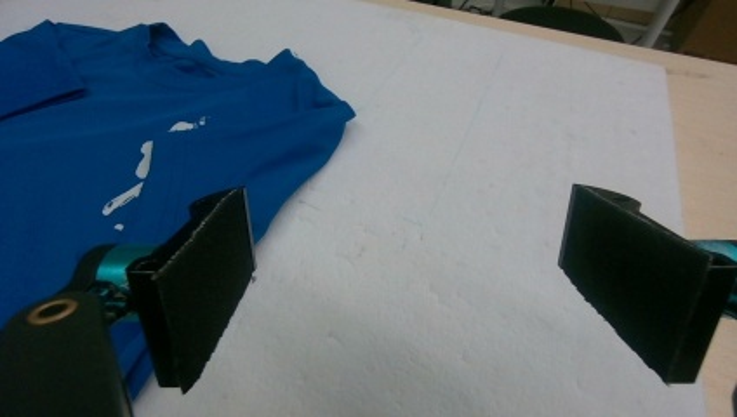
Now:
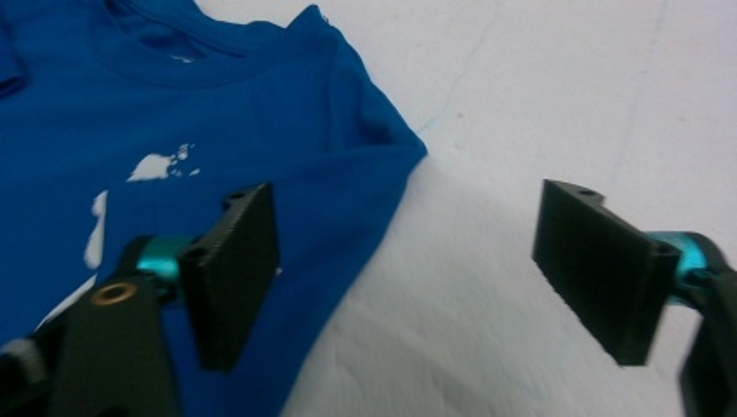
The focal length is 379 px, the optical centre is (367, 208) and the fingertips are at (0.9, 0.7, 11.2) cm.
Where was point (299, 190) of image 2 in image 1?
[278, 133]
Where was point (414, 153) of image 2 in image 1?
[349, 111]
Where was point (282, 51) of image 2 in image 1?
[266, 73]
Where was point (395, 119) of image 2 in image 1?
[337, 99]
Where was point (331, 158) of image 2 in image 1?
[297, 117]
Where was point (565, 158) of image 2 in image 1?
[440, 125]
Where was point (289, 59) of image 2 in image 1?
[271, 77]
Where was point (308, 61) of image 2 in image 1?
[283, 77]
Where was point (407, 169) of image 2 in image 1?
[344, 122]
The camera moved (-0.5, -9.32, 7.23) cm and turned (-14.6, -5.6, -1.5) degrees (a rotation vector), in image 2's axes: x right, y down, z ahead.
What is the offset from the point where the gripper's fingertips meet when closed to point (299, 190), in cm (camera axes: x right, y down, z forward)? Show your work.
In image 1: (278, 133)
Lens distortion: small
With the camera's turn undone = (278, 133) rotated by (14.6, 5.6, 1.5) degrees = (314, 25)
Shift in y = 25 - 190 = -165 px
Pixels from centre = 25 - 208 = -183 px
Depth = (focal length × move down - pixels from centre × move ahead) / shift = (379 × (-9.32) - (-183) × 7.23) / (-165) = (-3532.28 - (-1323.09)) / (-165) = -2209.19 / (-165) = 13.4 cm
Right of the camera = (x - centre x) × depth / focal length = (299 - 367) × 13.4 / 379 = -2.4 cm
Down from the camera = (y - centre y) × depth / focal length = (190 - 208) × 13.4 / 379 = -0.6 cm
From the fingertips = (right, down, depth) - fingertips = (-2.4, -0.6, 13.4) - (0.9, 0.7, 11.2) = (-3.3, -1.3, 2.2) cm
Between the fingers? no
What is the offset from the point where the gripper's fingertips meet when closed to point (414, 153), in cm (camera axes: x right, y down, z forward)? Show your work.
In image 1: (349, 111)
Lens distortion: small
With the camera's turn undone = (349, 111) rotated by (14.6, 5.6, 1.5) degrees = (391, -2)
Shift in y = -2 - 153 = -155 px
Pixels from centre = -2 - 208 = -210 px
Depth = (focal length × move down - pixels from centre × move ahead) / shift = (379 × (-9.32) - (-210) × 7.23) / (-155) = (-3532.28 - (-1518.3)) / (-155) = -2013.98 / (-155) = 13.0 cm
Right of the camera = (x - centre x) × depth / focal length = (414 - 367) × 13.0 / 379 = 1.6 cm
Down from the camera = (y - centre y) × depth / focal length = (153 - 208) × 13.0 / 379 = -1.9 cm
From the fingertips = (right, down, depth) - fingertips = (1.6, -1.9, 13.0) - (0.9, 0.7, 11.2) = (0.7, -2.6, 1.8) cm
Between the fingers? no
